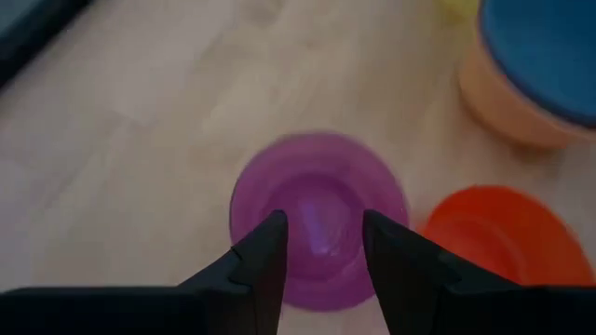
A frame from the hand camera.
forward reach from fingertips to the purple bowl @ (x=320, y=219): 119 millimetres
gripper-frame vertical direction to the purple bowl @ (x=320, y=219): down
